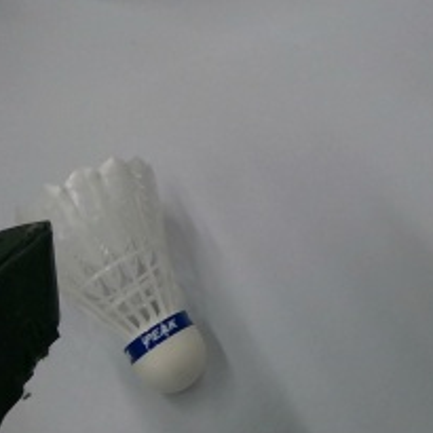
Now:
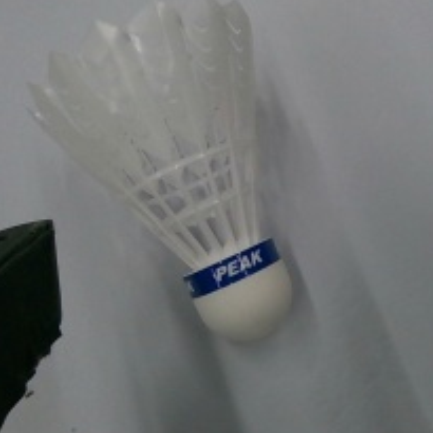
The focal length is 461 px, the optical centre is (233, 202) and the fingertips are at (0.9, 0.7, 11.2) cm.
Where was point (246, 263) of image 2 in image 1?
[164, 329]
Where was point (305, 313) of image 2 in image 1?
[223, 368]
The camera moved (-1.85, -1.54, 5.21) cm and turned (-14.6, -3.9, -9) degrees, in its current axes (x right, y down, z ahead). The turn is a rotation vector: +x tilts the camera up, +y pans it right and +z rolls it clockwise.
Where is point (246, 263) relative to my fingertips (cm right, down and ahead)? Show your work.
Same point in image 1: (164, 329)
Lens distortion: small
Without the rotation = (164, 329) rotated by (14.6, 3.9, 9) degrees = (188, 199)
Shift in y = 199 - 263 = -64 px
Pixels from centre = 199 - 202 = -3 px
Depth = (focal length · move down - pixels from centre · move ahead) / shift = (461 · (-1.54) - (-3) · 5.21) / (-64) = (-709.94 - (-15.63)) / (-64) = -694.31 / (-64) = 10.8 cm
Right of the camera = (x - centre x) · depth / focal length = (246 - 233) · 10.8 / 461 = 0.3 cm
Down from the camera = (y - centre y) · depth / focal length = (263 - 202) · 10.8 / 461 = 1.4 cm
Offset = (right, down, depth) - fingertips = (0.3, 1.4, 10.8) - (0.9, 0.7, 11.2) = (-0.6, 0.7, -0.4) cm
Between the fingers? yes
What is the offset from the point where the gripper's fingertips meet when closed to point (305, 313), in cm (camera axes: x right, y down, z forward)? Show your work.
Same point in image 1: (223, 368)
Lens distortion: small
Without the rotation = (223, 368) rotated by (14.6, 3.9, 9) degrees = (239, 243)
Shift in y = 243 - 313 = -70 px
Pixels from centre = 243 - 202 = 41 px
Depth = (focal length · move down - pixels from centre · move ahead) / shift = (461 · (-1.54) - 41 · 5.21) / (-70) = (-709.94 - 213.61) / (-70) = -923.55 / (-70) = 13.2 cm
Right of the camera = (x - centre x) · depth / focal length = (305 - 233) · 13.2 / 461 = 2.1 cm
Down from the camera = (y - centre y) · depth / focal length = (313 - 202) · 13.2 / 461 = 3.2 cm
Offset = (right, down, depth) - fingertips = (2.1, 3.2, 13.2) - (0.9, 0.7, 11.2) = (1.2, 2.5, 2.0) cm
Between the fingers? no
